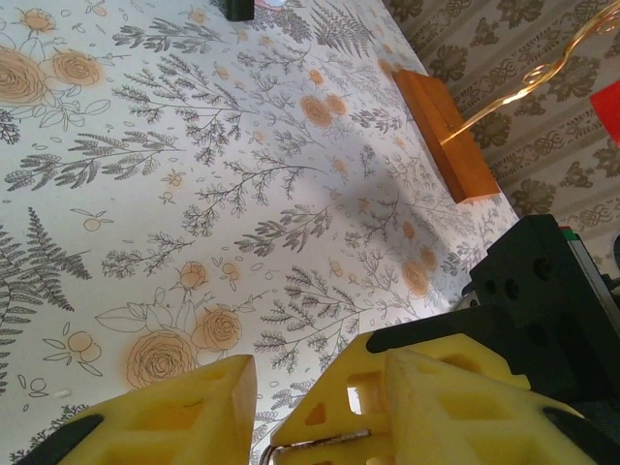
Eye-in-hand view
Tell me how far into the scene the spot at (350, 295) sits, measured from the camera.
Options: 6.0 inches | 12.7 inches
12.7 inches
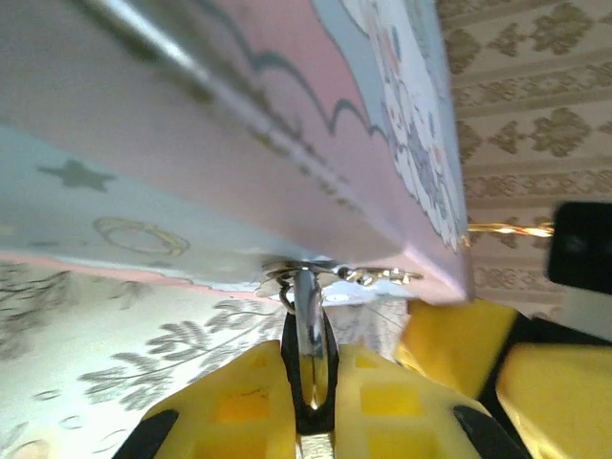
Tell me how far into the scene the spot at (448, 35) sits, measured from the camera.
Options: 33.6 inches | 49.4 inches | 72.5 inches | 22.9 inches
22.9 inches
